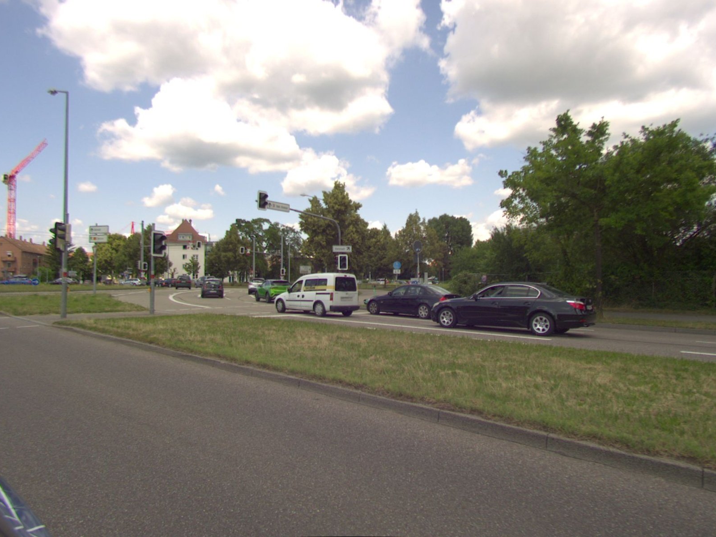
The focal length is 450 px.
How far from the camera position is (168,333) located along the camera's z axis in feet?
32.9

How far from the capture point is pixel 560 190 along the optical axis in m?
17.9

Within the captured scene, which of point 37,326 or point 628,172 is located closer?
point 37,326

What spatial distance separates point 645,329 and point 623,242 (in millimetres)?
9088

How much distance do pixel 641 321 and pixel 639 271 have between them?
5797 mm

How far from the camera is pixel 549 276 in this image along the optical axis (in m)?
24.5

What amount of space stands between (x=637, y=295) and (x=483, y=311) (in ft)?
40.7

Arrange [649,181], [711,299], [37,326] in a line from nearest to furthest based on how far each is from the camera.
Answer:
[37,326], [649,181], [711,299]

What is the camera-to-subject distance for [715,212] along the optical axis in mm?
19153

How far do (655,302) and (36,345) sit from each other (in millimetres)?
23088

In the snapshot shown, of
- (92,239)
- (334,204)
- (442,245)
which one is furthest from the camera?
(442,245)

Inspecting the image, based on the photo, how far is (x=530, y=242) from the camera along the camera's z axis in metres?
22.7

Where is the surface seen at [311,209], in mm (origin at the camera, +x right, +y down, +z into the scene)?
(-4385, -5456, 42058)

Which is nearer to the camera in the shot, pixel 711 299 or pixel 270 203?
pixel 711 299

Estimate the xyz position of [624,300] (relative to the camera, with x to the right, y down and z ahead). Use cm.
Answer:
(1251, 148, 2109)

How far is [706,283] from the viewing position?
19.3 metres

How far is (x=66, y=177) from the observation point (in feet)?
65.6

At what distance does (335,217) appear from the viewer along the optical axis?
41933 mm

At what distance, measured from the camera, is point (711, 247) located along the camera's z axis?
69.0 feet

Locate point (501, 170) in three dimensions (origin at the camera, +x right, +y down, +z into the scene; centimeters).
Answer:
(555, -369, 1729)

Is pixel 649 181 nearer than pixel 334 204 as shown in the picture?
Yes

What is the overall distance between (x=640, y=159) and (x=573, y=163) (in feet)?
7.00

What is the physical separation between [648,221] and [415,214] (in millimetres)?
36014
